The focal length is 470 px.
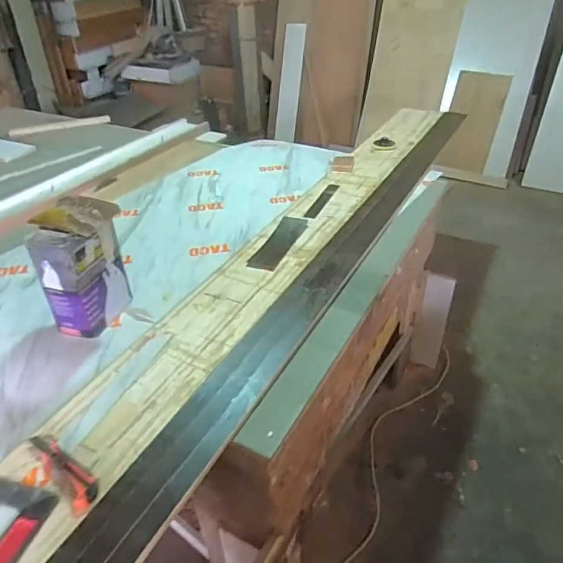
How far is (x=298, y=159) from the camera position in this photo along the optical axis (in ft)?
6.384

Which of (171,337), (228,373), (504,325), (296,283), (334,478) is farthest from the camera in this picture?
(504,325)

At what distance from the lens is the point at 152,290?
1.204 m

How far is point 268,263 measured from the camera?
49.52 inches

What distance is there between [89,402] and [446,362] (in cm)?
159.6

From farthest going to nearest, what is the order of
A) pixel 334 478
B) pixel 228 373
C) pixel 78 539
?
pixel 334 478 > pixel 228 373 > pixel 78 539

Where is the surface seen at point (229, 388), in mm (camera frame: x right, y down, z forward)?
(-98, 203, 896)

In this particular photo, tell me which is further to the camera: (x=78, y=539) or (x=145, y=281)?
(x=145, y=281)

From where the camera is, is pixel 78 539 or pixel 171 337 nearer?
pixel 78 539

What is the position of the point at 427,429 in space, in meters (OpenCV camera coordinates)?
(0.563, 0.568, 1.810)

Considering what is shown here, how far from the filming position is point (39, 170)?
2.136 metres

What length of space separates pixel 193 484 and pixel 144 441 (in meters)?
0.128

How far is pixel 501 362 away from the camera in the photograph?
221.8 cm

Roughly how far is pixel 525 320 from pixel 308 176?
4.432 feet

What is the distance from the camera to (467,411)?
6.184 feet

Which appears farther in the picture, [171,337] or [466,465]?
[466,465]

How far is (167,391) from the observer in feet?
2.964

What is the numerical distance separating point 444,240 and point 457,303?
33.7 cm

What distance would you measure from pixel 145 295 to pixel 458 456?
1268 mm

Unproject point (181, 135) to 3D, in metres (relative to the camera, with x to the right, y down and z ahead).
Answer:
(-0.483, -0.708, 2.274)

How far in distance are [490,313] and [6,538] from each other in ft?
7.569

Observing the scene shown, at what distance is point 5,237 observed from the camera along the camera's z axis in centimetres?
145.0

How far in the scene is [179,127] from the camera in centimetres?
229.1
